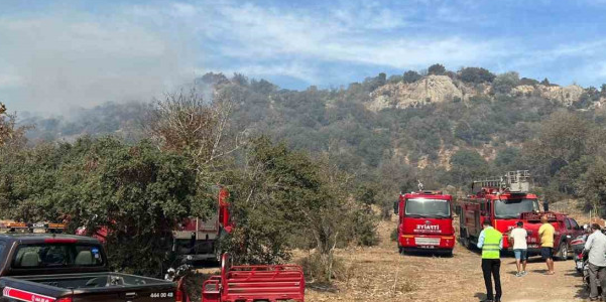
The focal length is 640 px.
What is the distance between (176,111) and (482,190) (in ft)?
50.3

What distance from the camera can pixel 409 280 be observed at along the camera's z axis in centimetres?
1846

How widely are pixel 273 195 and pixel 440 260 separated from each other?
12618 mm

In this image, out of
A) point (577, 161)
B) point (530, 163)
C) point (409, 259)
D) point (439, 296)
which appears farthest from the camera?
point (530, 163)

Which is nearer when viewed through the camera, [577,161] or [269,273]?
[269,273]

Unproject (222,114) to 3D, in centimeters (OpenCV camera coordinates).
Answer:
(-245, -112, 1957)

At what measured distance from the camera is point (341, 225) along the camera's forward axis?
18706 millimetres

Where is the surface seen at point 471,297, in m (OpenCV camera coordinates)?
(3.93, 3.42, 14.68)

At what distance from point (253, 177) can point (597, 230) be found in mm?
7950

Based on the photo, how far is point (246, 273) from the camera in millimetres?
11583

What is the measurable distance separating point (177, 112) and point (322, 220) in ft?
18.3

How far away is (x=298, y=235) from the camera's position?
58.3 ft

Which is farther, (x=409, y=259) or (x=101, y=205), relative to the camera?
(x=409, y=259)

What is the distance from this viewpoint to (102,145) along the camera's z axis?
13.6 metres

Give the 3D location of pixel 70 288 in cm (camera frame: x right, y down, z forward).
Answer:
(-249, 147, 690)

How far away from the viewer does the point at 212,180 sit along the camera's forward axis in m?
13.2

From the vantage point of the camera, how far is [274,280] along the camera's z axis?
11365 mm

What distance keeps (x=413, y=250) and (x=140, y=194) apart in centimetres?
1937

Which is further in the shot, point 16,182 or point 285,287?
point 16,182

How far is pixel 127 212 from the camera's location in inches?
464

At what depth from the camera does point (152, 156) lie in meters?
11.6

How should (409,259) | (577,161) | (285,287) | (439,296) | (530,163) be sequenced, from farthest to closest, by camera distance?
(530,163), (577,161), (409,259), (439,296), (285,287)

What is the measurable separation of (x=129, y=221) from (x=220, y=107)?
8267 millimetres
